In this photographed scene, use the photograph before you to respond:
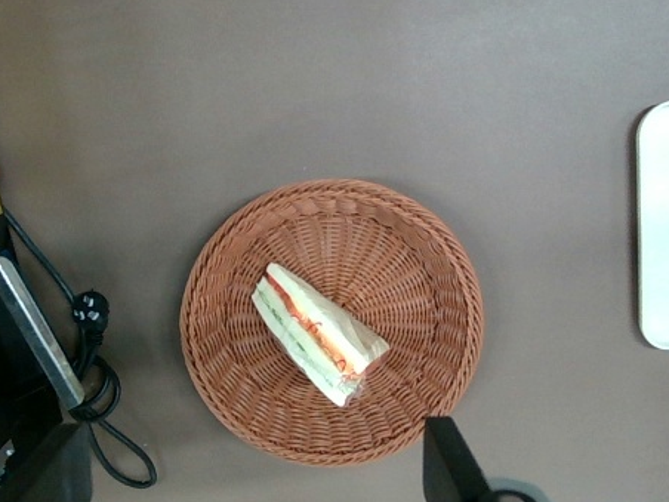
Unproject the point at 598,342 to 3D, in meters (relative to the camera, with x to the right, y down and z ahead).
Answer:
(0.290, 0.100, 0.631)

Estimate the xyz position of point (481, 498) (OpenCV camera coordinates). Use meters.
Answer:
(0.028, 0.048, 0.111)

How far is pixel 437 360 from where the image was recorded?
0.598 metres

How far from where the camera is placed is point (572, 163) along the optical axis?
585 mm

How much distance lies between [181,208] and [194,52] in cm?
15.3

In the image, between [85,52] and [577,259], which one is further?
[577,259]

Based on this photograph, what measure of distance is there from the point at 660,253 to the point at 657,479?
27.2 cm

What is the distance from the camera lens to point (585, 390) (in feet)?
2.110

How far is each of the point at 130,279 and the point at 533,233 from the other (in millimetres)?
422

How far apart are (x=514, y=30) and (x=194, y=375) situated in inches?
18.08

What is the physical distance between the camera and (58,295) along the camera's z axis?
0.595 m

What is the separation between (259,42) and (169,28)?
0.284 feet

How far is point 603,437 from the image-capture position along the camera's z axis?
657mm

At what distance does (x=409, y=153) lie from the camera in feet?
1.891

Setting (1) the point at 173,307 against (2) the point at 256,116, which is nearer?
(2) the point at 256,116

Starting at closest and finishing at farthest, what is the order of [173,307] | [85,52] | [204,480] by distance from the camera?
1. [85,52]
2. [173,307]
3. [204,480]

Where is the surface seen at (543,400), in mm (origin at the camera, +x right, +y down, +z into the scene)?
(234, 167, 644)

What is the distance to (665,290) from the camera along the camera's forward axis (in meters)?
0.614

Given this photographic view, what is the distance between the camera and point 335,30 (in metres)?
0.547

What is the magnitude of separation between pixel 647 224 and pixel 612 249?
0.043m

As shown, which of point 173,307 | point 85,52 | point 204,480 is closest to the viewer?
point 85,52

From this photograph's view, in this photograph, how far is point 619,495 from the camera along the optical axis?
0.675m

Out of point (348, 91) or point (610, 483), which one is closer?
point (348, 91)
